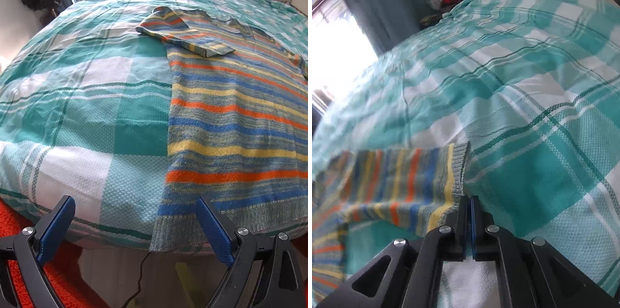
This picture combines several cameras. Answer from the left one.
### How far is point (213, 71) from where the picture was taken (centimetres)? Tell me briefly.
About 20 cm from the camera.

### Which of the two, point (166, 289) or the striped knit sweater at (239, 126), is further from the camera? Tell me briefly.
Point (166, 289) lies farther out.

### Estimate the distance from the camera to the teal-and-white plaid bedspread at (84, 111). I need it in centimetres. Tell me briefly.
Around 18 cm.

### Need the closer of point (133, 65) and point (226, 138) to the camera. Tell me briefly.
Point (226, 138) is closer to the camera.

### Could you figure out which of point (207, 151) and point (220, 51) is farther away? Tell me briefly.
Point (220, 51) is further.

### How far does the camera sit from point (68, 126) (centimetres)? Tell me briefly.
17 cm from the camera.

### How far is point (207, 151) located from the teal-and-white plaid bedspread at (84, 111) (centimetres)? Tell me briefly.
Roughly 15 cm in a straight line.

